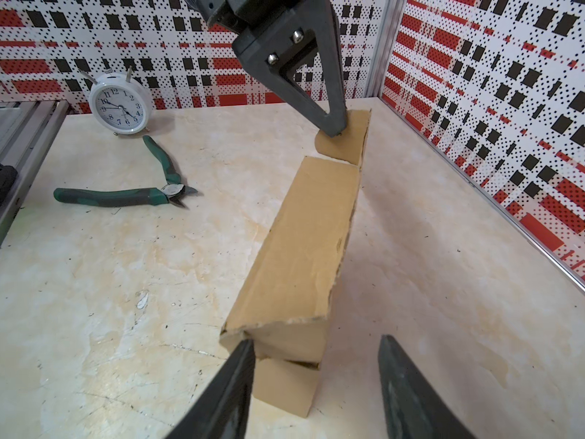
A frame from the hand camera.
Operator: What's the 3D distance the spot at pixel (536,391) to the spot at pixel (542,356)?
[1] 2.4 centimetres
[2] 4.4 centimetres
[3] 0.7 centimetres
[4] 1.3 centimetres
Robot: 2
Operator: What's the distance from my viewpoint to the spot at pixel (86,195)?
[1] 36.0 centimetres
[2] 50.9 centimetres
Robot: 1
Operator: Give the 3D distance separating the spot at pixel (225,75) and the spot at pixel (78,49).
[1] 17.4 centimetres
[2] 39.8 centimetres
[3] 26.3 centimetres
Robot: 3
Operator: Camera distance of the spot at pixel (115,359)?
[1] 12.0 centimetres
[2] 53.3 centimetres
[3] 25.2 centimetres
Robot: 3
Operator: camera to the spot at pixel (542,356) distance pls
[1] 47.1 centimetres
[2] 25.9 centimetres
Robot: 2
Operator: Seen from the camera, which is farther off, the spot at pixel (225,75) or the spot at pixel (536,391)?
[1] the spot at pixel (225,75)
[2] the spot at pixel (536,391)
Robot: 1
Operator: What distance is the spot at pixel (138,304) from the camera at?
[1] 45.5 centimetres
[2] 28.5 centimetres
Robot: 2
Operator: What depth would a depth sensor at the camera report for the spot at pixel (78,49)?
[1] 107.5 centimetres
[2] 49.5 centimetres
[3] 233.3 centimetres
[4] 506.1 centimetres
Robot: 2
